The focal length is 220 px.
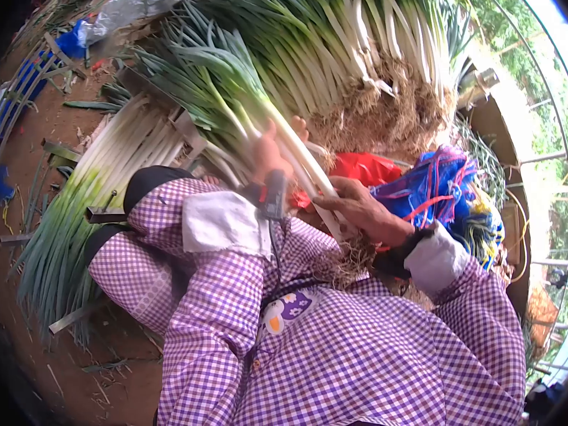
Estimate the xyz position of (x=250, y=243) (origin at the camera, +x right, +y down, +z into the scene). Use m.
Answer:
(-0.044, 0.042, 0.290)

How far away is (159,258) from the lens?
31.3 cm

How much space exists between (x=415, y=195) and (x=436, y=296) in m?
0.391

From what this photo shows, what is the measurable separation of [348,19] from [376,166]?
55.8cm

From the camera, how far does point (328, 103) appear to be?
0.596 metres

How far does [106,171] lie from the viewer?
18.83 inches

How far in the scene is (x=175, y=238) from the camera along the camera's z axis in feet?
0.944

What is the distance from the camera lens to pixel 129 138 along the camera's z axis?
48.9 centimetres

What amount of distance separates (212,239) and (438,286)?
35.0 centimetres

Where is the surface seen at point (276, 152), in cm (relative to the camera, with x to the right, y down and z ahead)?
(-1.3, -10.5, 37.1)

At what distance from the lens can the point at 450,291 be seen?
26.3cm

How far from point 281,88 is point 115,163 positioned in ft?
1.923

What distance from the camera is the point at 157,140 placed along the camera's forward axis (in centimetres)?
51.9

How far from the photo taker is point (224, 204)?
27.4 cm

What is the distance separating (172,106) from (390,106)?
24.99 inches

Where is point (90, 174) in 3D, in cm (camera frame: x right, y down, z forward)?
(-59.6, -10.9, 46.3)

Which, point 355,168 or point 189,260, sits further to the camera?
point 355,168

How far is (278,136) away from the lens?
0.390 meters

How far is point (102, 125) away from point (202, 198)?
82.0 cm
